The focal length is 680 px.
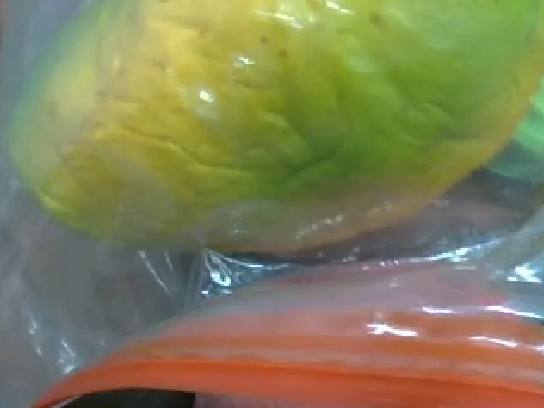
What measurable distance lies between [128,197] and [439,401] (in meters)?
0.078

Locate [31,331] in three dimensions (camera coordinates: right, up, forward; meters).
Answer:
(-0.061, -0.033, 0.184)

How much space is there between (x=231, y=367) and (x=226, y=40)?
2.41 inches

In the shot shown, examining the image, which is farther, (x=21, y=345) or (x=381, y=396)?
(x=21, y=345)

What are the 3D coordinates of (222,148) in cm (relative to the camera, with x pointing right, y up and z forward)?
(-0.9, 1.0, 13.1)

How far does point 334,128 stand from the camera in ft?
0.421

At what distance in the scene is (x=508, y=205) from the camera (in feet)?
0.491

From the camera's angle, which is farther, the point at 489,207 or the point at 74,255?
the point at 74,255

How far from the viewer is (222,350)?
9.2cm

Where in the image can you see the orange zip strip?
(508, 370)

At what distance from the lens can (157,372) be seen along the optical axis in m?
0.092

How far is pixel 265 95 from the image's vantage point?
0.126 metres

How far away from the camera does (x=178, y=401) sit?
0.099 m

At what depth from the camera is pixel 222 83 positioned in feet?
0.414

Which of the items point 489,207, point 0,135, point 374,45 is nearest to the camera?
point 374,45

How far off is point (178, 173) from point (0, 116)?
8.9 centimetres

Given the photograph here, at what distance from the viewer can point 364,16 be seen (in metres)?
0.122

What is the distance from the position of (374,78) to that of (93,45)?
0.054 meters

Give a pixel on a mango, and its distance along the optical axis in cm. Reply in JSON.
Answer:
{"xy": [284, 43], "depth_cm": 12.3}
